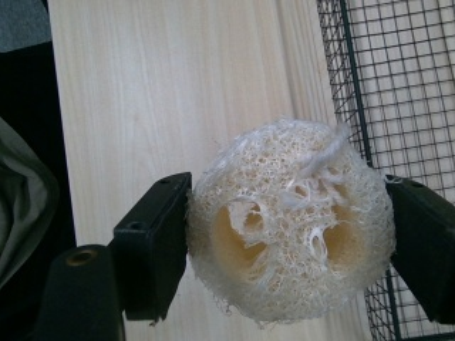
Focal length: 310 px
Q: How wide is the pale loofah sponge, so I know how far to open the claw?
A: Approximately 5.1 centimetres.
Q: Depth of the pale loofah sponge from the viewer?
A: Depth: 7.4 centimetres.
